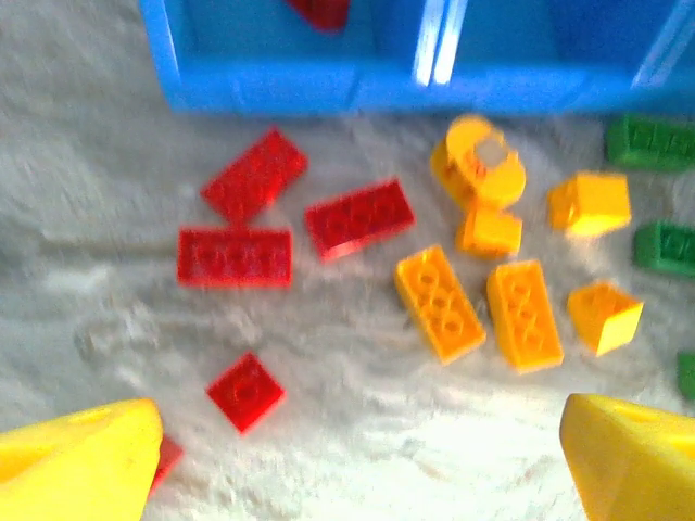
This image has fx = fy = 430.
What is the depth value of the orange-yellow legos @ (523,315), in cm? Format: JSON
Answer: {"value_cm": 27.3}
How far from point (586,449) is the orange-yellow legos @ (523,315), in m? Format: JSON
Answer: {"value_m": 0.200}
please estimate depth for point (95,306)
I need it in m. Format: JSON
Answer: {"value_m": 0.247}
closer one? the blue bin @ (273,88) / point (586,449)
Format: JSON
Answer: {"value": "point (586,449)"}
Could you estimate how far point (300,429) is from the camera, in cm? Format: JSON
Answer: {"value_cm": 25.2}
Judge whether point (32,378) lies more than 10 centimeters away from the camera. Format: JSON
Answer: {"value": true}
